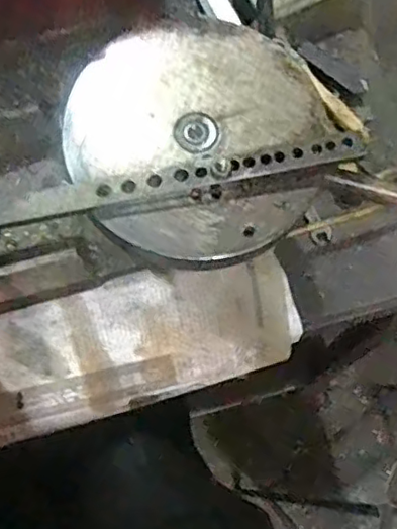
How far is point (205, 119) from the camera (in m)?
0.444
